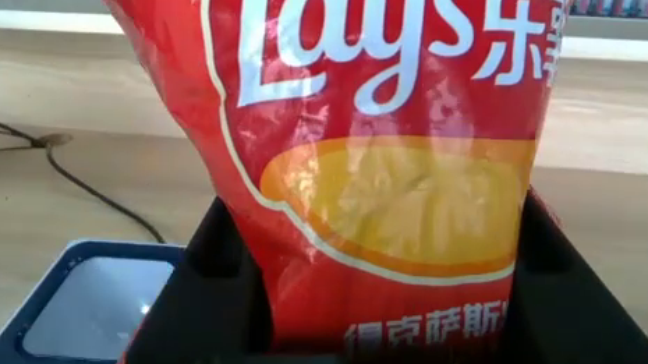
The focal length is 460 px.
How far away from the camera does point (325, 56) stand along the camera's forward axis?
62mm

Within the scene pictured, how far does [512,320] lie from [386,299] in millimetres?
23

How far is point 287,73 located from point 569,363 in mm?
57

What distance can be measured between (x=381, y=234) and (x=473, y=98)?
0.024m

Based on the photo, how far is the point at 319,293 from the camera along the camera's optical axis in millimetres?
71

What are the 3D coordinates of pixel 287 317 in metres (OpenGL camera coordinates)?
(-0.006, -0.022, -0.074)

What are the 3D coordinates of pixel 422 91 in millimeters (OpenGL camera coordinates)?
(14, 13, -65)

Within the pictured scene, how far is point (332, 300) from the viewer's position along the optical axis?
7.1 cm

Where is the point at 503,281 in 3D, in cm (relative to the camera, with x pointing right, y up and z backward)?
(3.0, -1.6, -7.5)

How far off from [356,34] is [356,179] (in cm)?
2.0

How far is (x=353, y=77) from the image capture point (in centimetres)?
6.3

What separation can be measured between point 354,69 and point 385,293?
0.035 metres

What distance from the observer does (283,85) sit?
0.207ft

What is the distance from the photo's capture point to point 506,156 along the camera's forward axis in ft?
0.231

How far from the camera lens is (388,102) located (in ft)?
0.211

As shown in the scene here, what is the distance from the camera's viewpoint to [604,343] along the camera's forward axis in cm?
6.6

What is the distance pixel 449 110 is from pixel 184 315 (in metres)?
0.052

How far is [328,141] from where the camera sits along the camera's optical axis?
0.211 feet
